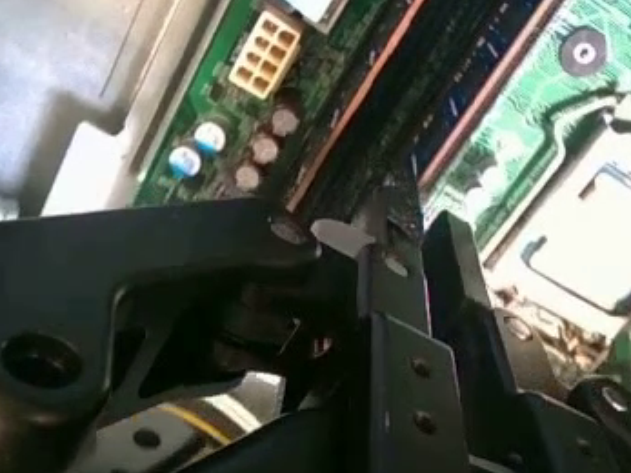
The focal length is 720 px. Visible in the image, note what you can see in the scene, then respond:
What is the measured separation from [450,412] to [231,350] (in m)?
0.036

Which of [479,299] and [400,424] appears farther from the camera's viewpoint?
[479,299]

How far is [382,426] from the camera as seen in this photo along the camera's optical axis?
7.6cm

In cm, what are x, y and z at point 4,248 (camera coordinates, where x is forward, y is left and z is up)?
(8.2, 3.4, -0.1)

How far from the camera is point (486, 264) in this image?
0.203 m

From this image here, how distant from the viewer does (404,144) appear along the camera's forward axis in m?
0.181

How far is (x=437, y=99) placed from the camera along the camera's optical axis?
174 millimetres

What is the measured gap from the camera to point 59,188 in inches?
8.35

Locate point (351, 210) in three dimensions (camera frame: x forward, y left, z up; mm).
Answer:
(194, -10, 7)

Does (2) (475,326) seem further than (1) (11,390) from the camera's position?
Yes

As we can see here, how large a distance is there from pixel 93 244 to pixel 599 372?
0.179m

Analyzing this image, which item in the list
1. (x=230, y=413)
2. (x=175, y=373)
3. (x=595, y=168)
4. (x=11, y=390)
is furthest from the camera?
(x=230, y=413)

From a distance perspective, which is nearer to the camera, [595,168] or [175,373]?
[175,373]

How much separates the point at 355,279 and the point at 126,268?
0.039m

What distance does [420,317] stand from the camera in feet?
0.346

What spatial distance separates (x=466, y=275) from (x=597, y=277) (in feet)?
0.292

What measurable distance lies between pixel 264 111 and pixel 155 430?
5.19 inches

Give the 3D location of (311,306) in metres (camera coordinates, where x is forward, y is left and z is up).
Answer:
(0.107, 0.000, -0.010)

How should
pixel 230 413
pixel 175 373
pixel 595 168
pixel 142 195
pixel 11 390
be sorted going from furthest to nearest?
pixel 230 413 → pixel 142 195 → pixel 595 168 → pixel 175 373 → pixel 11 390

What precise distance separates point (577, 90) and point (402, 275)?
0.095 meters

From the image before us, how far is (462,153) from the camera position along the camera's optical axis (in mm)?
187

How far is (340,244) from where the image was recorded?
121 mm

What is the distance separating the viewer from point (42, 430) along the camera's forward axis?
6.6cm
